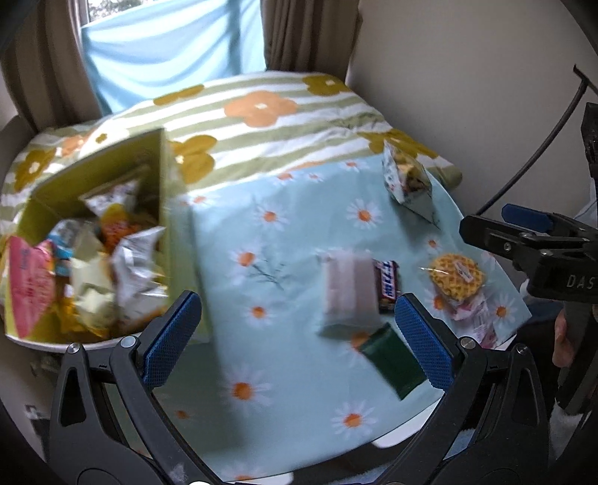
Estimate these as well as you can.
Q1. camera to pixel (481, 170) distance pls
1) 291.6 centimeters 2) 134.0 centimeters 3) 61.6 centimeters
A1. 3

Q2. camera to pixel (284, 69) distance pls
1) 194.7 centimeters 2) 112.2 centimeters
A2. 2

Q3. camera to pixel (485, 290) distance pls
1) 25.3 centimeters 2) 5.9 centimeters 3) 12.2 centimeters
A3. 1

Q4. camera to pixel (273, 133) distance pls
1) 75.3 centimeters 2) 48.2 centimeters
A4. 1

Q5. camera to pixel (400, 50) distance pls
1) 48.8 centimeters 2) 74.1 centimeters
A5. 2

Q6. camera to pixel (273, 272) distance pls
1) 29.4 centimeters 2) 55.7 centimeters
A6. 1

